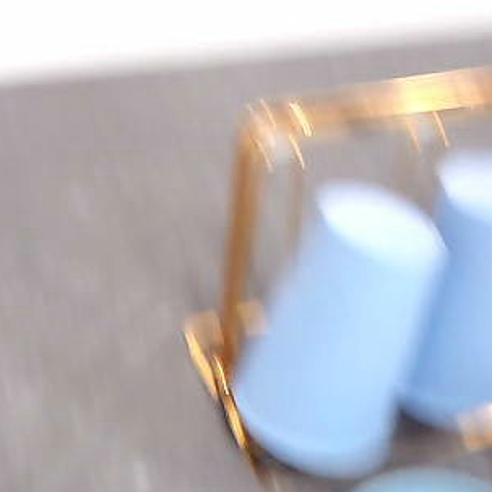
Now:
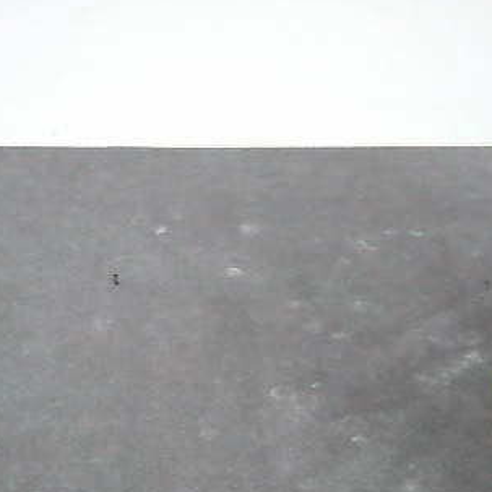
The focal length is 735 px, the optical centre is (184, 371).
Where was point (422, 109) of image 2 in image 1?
[127, 29]
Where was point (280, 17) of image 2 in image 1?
out of view
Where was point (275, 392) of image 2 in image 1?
[9, 383]
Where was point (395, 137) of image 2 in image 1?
[107, 56]
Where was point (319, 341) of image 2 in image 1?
[43, 323]
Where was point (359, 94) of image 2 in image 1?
[65, 19]
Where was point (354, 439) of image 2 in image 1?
[73, 419]
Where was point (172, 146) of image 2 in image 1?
out of view
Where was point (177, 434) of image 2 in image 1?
out of view
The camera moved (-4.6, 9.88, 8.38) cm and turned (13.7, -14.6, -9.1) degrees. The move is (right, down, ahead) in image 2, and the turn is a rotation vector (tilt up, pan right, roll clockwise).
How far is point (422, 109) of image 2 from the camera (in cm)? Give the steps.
In image 1: (127, 29)
Lens distortion: small
With the camera's turn undone = (127, 29) rotated by (-13.7, 14.6, 9.1) degrees = (352, 230)
Shift in y = 230 - 109 = 121 px
Pixels from centre = 230 - 371 = -141 px
Depth = (focal length * move down - pixels from centre * move ahead) / shift = (735 * 9.88 - (-141) * 8.38) / 121 = (7261.8 - (-1181.58)) / 121 = 8443.38 / 121 = 69.8 cm
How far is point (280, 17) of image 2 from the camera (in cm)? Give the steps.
In image 1: out of view, so can't triangulate
Depth ~ 65.1 cm
